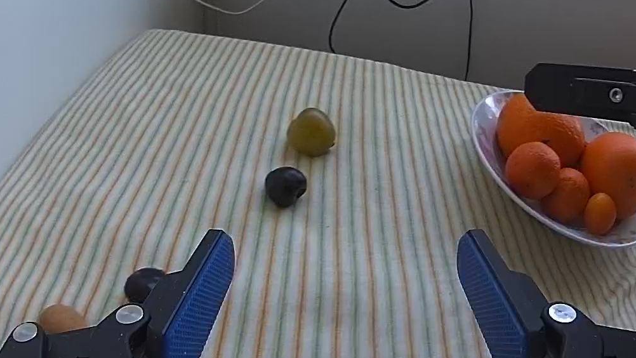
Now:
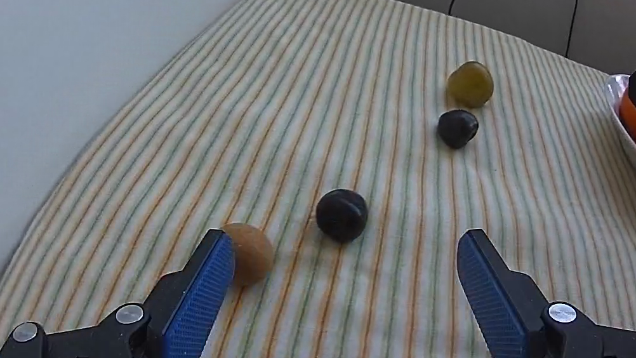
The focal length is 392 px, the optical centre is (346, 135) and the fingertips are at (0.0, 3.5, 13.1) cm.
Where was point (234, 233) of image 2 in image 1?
[51, 316]
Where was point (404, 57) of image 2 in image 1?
[248, 108]
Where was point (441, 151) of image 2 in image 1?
[266, 213]
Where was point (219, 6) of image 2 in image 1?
[79, 76]
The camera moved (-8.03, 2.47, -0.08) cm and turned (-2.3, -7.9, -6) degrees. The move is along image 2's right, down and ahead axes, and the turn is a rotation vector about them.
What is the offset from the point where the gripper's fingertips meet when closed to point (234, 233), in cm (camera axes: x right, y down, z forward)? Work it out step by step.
In image 1: (51, 316)
Lens distortion: too large to triangulate
Estimated depth ≈ 15.1 cm
Right of the camera ≈ -4.6 cm
Down from the camera ≈ 4.0 cm
From the fingertips = (right, down, depth) - fingertips = (-4.6, 4.0, 15.1) - (0.0, 3.5, 13.1) = (-4.6, 0.5, 2.0) cm
Is that point where the fingertips would close? no
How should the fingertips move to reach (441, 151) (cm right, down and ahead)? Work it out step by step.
In image 1: (266, 213)
Lens distortion: small
With the camera's turn undone = (266, 213) rotated by (2.3, 7.9, 6) degrees = (315, 190)
Disparity in x = 315 - 441 = -126 px
Pixels from centre = 315 - 346 = -31 px
Depth = (focal length * move right - pixels from centre * move ahead) / disparity = (392 * (-8.03) - (-31) * (-0.08)) / (-126) = (-3147.76 - 2.48) / (-126) = -3150.24 / (-126) = 25.0 cm
Right of the camera = (x - centre x) * depth / focal length = (441 - 346) * 25.0 / 392 = 6.1 cm
Down from the camera = (y - centre y) * depth / focal length = (151 - 135) * 25.0 / 392 = 1.0 cm
From the fingertips = (right, down, depth) - fingertips = (6.1, 1.0, 25.0) - (0.0, 3.5, 13.1) = (6.1, -2.5, 11.9) cm
Is that point where the fingertips would close? no
